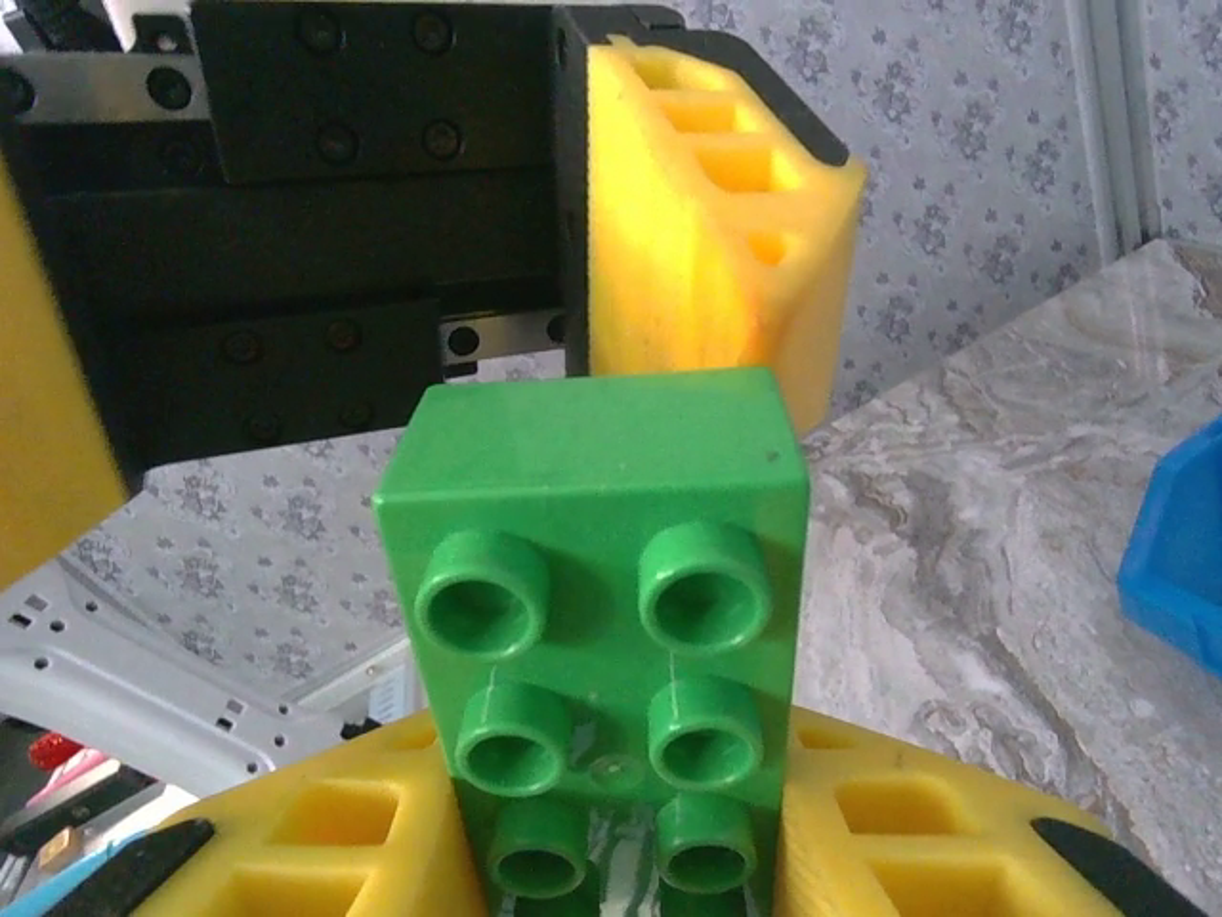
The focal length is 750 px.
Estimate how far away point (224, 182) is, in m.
0.118
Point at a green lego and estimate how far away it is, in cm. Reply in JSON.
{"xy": [596, 535], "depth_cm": 5.5}
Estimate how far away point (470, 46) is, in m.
0.116
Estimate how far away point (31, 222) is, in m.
0.093
